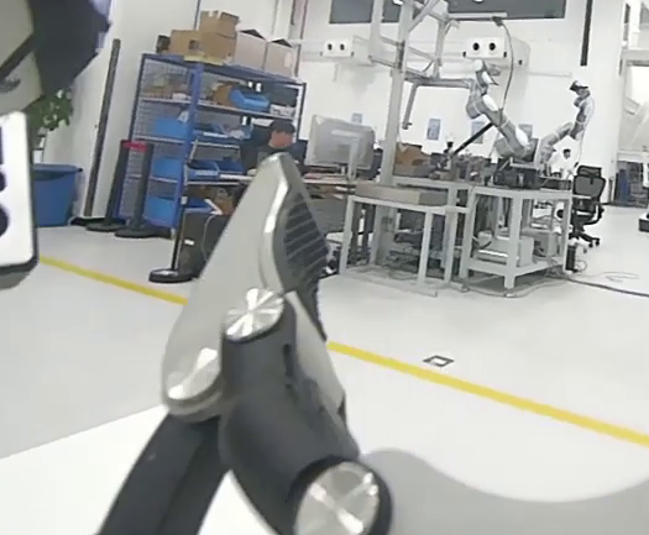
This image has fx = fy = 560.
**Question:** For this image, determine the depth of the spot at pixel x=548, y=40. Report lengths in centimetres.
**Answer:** 614.9 centimetres

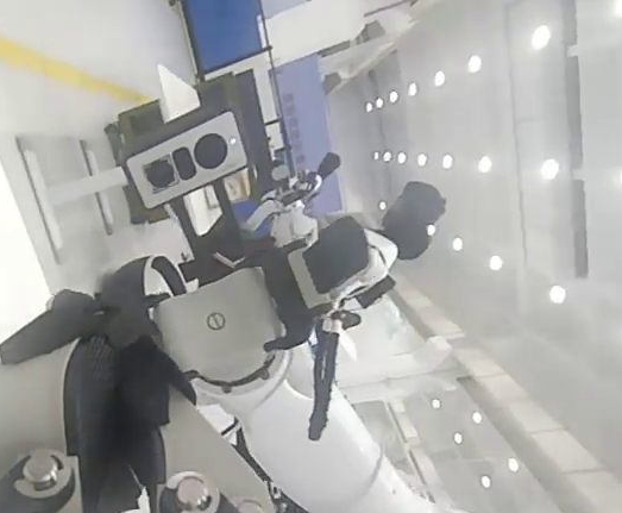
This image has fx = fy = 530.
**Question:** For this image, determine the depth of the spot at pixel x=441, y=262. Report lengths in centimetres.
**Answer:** 741.4 centimetres

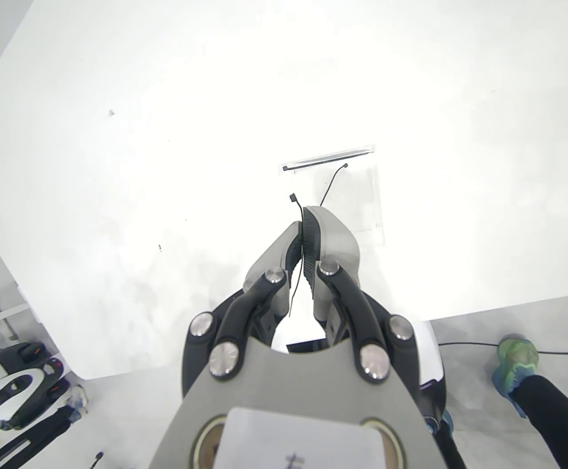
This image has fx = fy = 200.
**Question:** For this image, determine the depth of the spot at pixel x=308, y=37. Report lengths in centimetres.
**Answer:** 19.7 centimetres

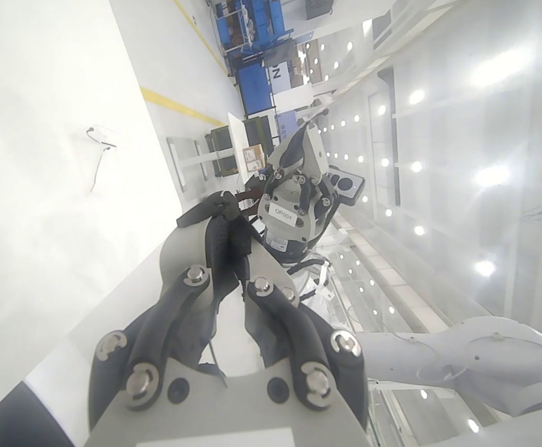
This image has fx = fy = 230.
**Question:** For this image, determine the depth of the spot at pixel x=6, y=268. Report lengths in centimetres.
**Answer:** 18.6 centimetres

